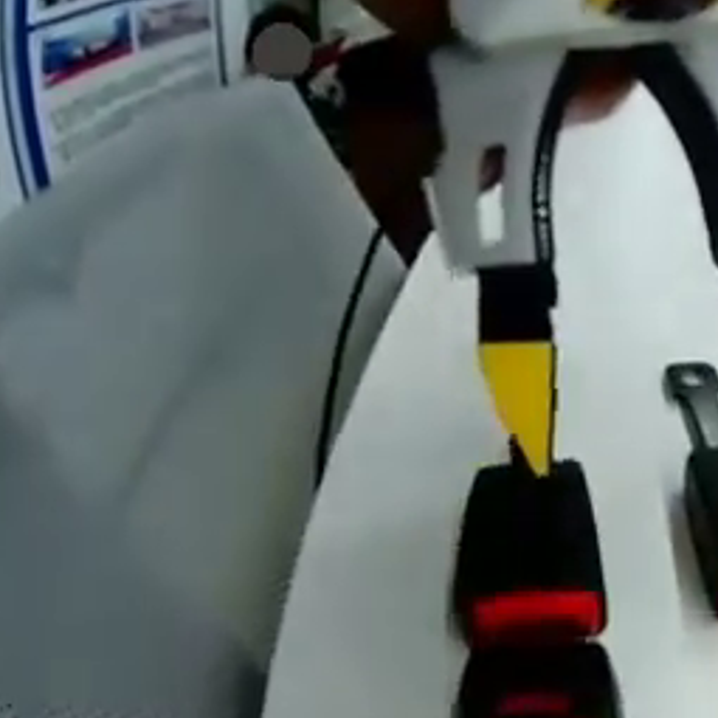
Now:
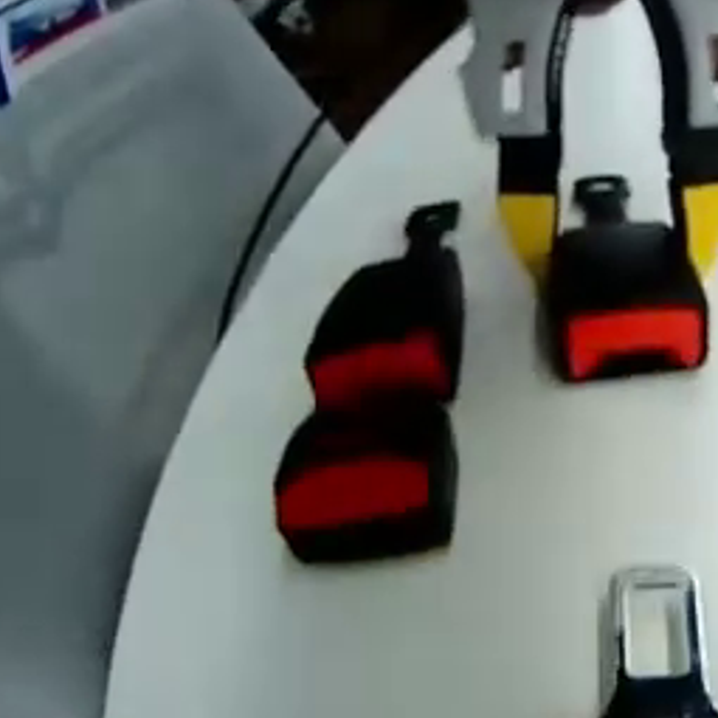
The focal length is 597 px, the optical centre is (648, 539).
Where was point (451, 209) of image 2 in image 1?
hidden
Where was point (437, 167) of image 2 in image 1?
hidden
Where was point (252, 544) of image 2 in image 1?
out of view
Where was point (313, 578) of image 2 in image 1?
out of view
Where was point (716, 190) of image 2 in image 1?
moved
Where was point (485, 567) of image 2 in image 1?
out of view
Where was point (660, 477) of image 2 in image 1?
out of view
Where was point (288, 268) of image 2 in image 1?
[371, 430]
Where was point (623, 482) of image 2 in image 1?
out of view
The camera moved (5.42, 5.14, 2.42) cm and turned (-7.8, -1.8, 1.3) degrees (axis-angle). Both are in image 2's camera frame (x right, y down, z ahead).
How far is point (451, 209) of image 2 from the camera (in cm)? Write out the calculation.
Same point in image 1: hidden, so can't triangulate
Depth by eye: about 25.8 cm
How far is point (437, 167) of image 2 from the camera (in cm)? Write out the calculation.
Same point in image 1: hidden, so can't triangulate
Depth by eye: about 29.7 cm
